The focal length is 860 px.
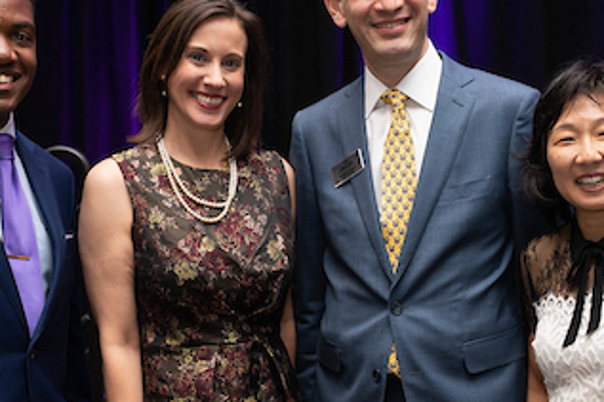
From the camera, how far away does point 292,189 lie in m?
2.01

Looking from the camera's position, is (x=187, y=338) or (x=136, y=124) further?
(x=136, y=124)

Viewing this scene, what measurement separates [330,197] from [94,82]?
113 inches

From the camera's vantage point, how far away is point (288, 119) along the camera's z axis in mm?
4106

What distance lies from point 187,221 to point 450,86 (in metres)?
0.62

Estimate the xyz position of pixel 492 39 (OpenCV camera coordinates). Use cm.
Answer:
(88, -75, 401)

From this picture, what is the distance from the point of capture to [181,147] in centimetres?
189

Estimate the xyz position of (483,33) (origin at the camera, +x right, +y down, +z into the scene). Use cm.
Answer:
(84, -78, 403)

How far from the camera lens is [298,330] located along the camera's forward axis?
195 cm

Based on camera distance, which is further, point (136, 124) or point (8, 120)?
point (136, 124)

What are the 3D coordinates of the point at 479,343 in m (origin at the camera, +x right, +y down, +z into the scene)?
(0.36, 0.29, 1.71)

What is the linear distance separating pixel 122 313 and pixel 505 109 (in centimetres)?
90

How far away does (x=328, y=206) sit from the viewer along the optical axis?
1.86 m

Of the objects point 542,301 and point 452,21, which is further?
point 452,21

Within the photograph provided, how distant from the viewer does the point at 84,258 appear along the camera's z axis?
5.89 ft

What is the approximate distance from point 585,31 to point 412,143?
243 cm

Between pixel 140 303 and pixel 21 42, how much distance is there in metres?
0.57

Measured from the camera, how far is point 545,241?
171cm

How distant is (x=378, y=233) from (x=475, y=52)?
249 cm

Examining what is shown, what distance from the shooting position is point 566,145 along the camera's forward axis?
158cm

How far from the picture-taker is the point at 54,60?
4.47 metres
